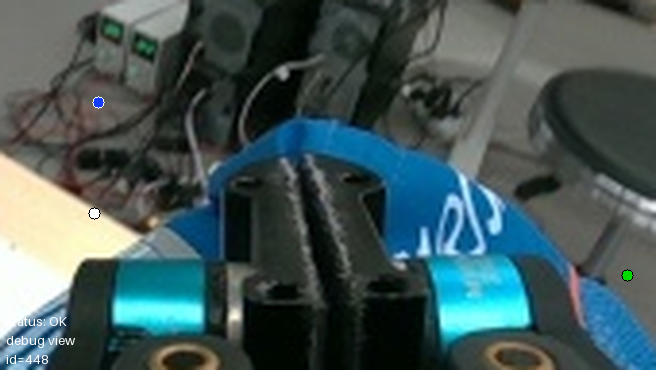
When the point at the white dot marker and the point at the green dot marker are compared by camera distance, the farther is the point at the green dot marker.
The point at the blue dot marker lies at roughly 1.9m from the camera.
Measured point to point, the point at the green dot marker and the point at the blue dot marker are 1.2m apart.
